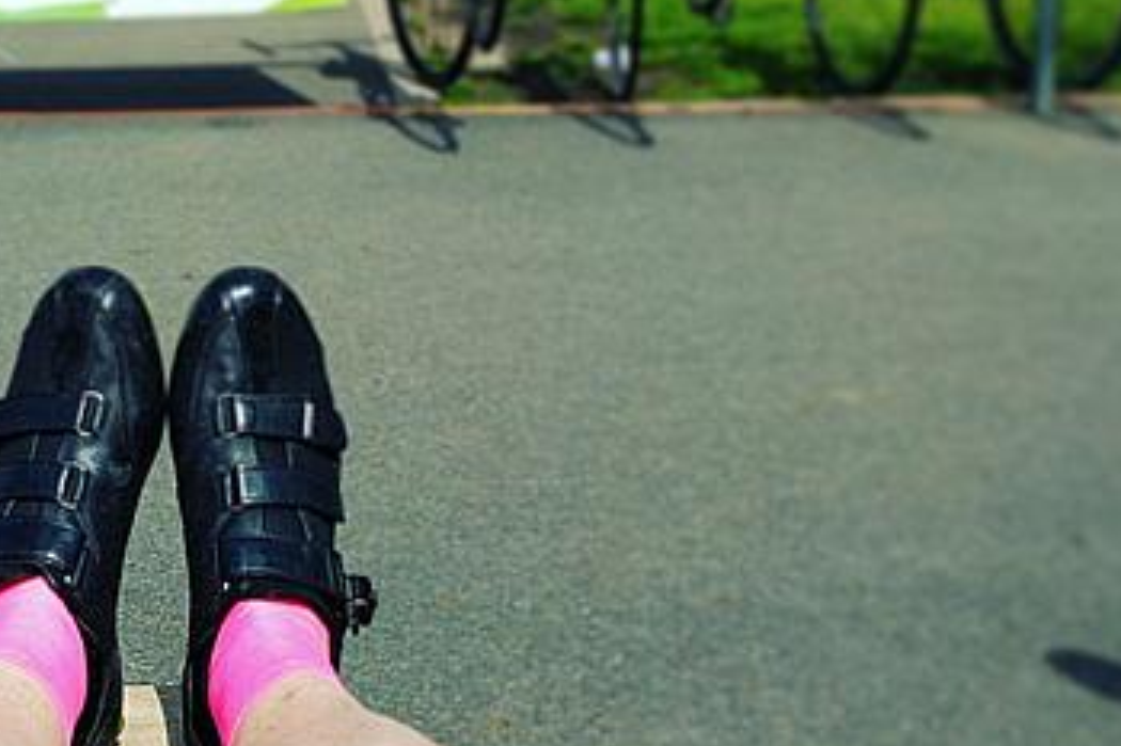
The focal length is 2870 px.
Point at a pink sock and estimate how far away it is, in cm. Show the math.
Location: (261, 657)
Endpoints: (209, 715), (309, 606)
Size in the image = sqrt((309 - 209)**2 + (715 - 606)**2) = 148 px
Actual size ~ 7.4 cm
Depth = focal length * actual size / size in the image = 2870 * 7.4 / 148 = 143.5 cm
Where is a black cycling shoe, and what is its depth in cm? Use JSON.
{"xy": [68, 475], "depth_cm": 138.3}
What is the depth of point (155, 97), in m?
1.46
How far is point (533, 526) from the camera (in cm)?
136.2
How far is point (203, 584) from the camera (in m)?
1.42
